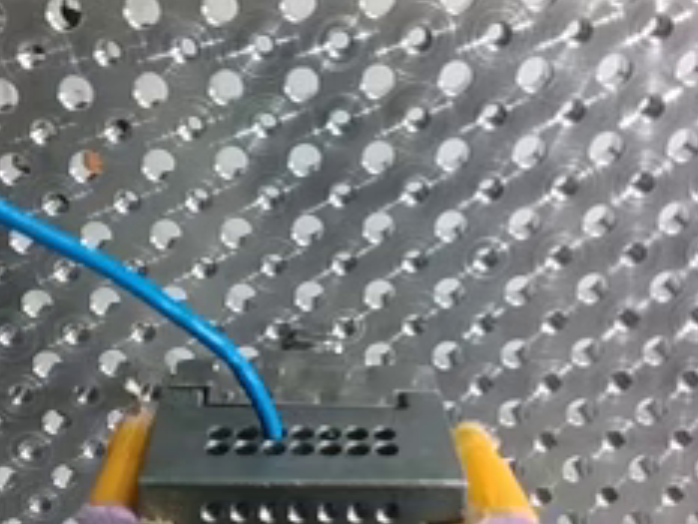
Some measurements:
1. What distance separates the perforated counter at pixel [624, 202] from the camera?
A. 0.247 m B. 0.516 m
A
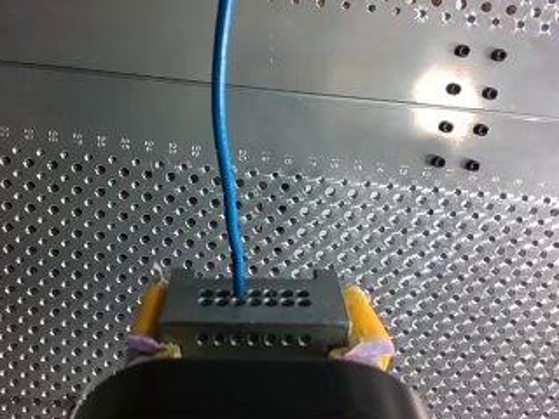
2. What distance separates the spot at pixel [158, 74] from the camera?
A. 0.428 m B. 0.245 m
A
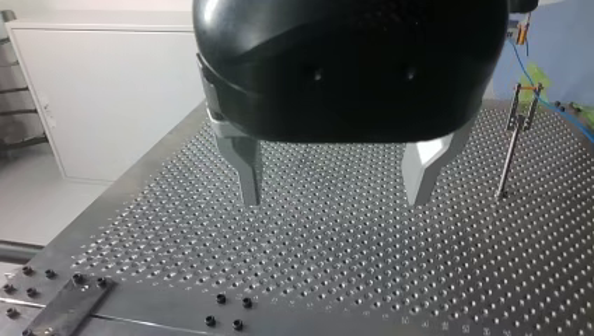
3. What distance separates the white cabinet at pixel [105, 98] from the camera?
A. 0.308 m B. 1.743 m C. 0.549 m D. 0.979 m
B
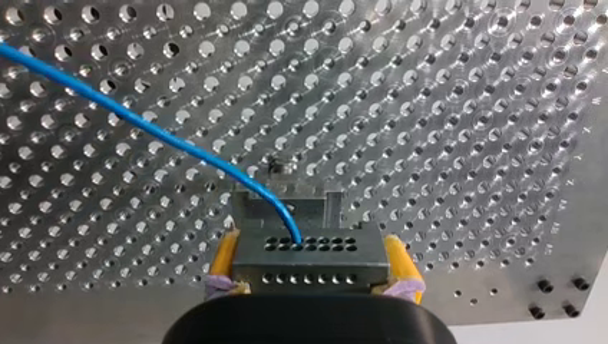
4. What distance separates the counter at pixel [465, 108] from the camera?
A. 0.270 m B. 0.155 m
A
